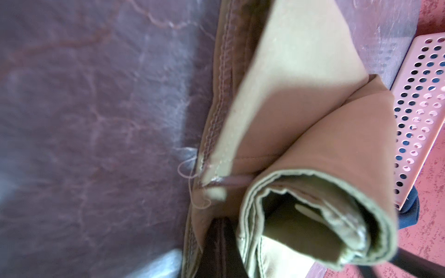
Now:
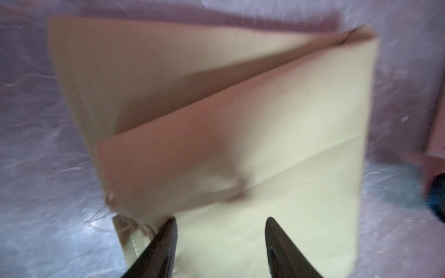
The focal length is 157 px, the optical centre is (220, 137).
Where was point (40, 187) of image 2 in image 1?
[149, 165]
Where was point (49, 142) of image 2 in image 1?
[178, 112]
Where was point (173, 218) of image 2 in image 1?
moved
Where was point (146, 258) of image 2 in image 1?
on the gripper
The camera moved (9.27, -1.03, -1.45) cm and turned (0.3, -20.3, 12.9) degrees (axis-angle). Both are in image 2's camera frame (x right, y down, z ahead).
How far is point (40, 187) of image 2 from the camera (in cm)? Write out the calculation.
In image 1: (149, 165)
Lens distortion: small
Corrected for the turn = (149, 165) rotated by (-0.3, 20.3, -12.9) degrees = (216, 172)
Shift in x = 216 - 40 = 176 px
Pixels from centre = 216 - 220 = -4 px
Depth = (focal length * move right - pixels from centre * move ahead) / shift = (157 * 9.27 - (-4) * (-1.45)) / 176 = (1455.39 - 5.8) / 176 = 1449.59 / 176 = 8.2 cm
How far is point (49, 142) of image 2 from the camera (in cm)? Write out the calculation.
In image 1: (178, 112)
Lens distortion: small
Corrected for the turn = (178, 112) rotated by (-0.3, 20.3, -12.9) degrees = (230, 117)
Shift in x = 230 - 49 = 181 px
Pixels from centre = 230 - 220 = 10 px
Depth = (focal length * move right - pixels from centre * move ahead) / shift = (157 * 9.27 - 10 * (-1.45)) / 181 = (1455.39 - (-14.5)) / 181 = 1469.89 / 181 = 8.1 cm
